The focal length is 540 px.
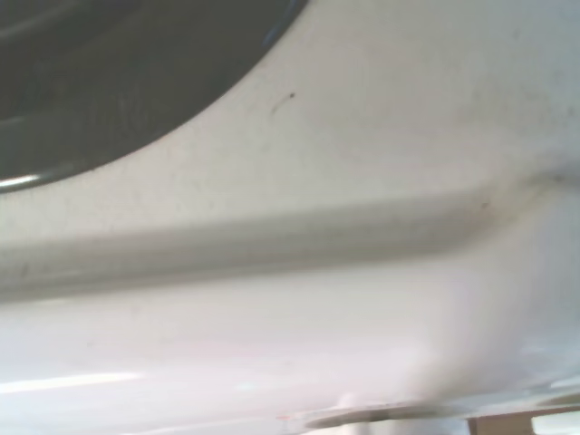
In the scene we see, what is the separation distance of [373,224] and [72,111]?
67mm

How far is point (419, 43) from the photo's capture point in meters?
0.11

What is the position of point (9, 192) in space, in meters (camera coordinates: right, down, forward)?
(-0.061, -0.006, 0.116)

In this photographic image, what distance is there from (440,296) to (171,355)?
0.05 metres

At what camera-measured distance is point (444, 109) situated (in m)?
0.11

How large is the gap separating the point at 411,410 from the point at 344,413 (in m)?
0.02

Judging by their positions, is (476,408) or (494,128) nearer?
(494,128)

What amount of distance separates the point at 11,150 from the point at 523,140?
106mm

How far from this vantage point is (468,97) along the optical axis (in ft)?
0.37

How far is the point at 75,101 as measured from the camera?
11.3 cm

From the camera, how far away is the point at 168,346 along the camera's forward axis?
0.343ft

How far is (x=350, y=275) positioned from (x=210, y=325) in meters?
0.03

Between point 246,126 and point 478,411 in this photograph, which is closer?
point 246,126

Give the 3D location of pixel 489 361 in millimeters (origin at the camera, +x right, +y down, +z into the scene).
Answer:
(38, 28, 108)

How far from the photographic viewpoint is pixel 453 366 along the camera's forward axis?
0.11 m

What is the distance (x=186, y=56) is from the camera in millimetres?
112

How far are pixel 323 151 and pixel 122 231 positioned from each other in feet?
0.15

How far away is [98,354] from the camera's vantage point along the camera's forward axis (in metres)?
0.10

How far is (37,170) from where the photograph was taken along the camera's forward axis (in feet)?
0.38

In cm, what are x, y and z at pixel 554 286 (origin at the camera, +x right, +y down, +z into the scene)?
(4.8, 1.2, 10.2)
